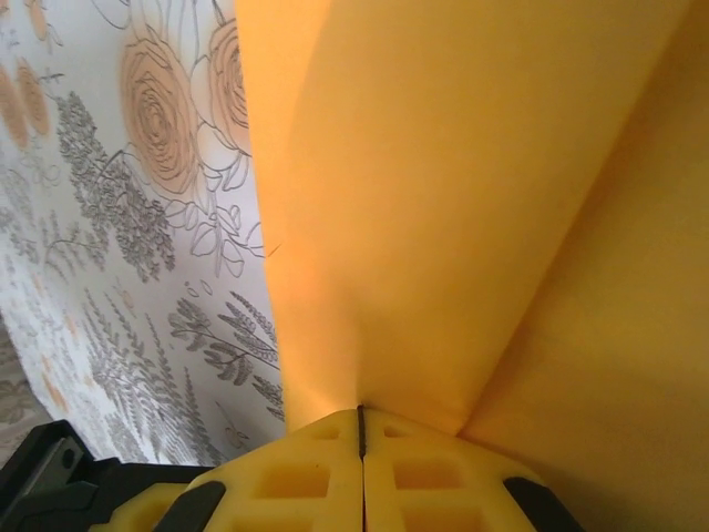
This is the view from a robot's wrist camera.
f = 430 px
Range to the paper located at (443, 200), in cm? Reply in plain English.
I'd say 6.1 centimetres.

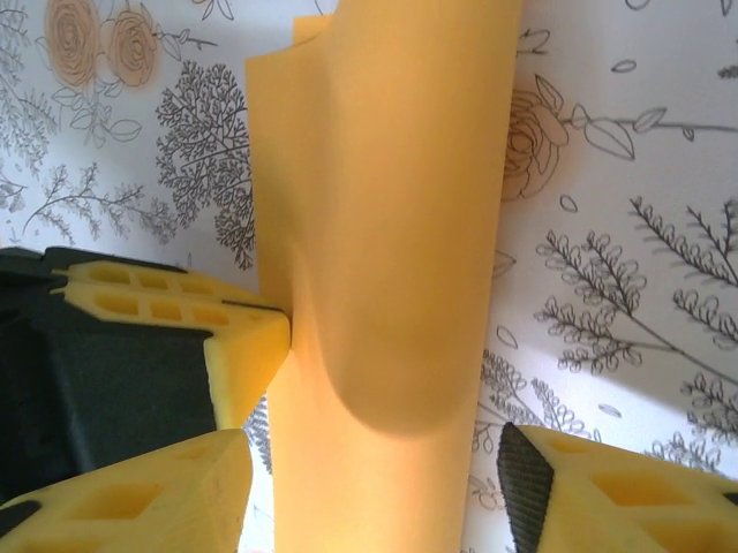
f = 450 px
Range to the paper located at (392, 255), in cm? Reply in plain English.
I'd say 10.0 centimetres.

